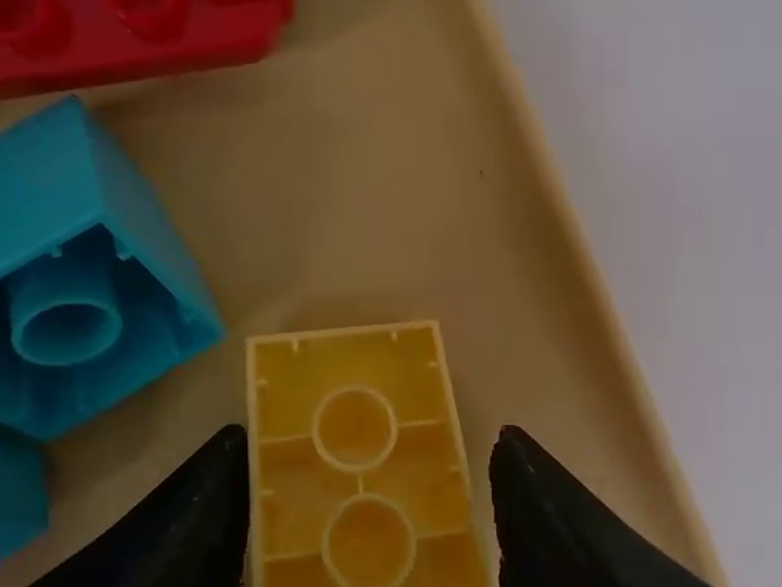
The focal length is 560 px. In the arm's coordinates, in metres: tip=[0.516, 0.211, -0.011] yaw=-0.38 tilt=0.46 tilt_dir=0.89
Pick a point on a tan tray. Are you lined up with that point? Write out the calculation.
Tan tray: pixel (360, 178)
Going straight down, the gripper lands at: (370, 456)
Offset right in the picture ≈ -0.001 m
Offset up in the picture ≈ 0.048 m
Picture right, in the arm's axes = (cos(yaw), sin(yaw)) = (cos(-0.38), sin(-0.38)) = (0.929, -0.371)
Picture up, in the arm's axes = (-sin(yaw), cos(yaw)) = (0.371, 0.929)
Move = offset right * picture right + offset up * picture up = -0.001 * (0.929, -0.371) + 0.048 * (0.371, 0.929) = (0.017, 0.045) m
Target = tip + move = (0.516, 0.211) + (0.017, 0.045) = (0.533, 0.256) m
Distance to move = sqrt(0.017^2 + 0.045^2) = 0.048 m
Lined up (within 0.02 m)? 0.048 >= 0.02, so no
